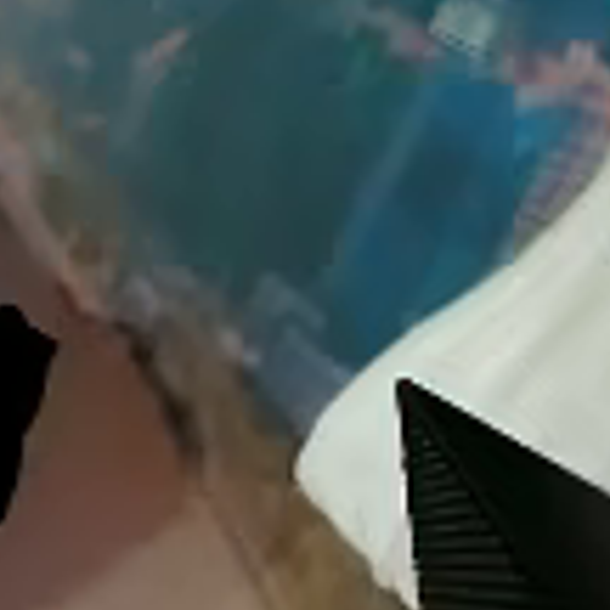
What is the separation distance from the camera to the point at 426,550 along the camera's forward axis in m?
0.186

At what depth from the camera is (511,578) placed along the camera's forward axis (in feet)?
0.508

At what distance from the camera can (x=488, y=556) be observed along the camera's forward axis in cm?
16.2

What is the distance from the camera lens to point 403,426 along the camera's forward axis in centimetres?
19.1

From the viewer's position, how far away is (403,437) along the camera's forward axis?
0.192 metres

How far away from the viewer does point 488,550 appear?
161 mm

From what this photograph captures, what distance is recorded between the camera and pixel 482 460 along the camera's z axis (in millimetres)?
170

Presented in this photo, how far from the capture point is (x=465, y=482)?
167mm
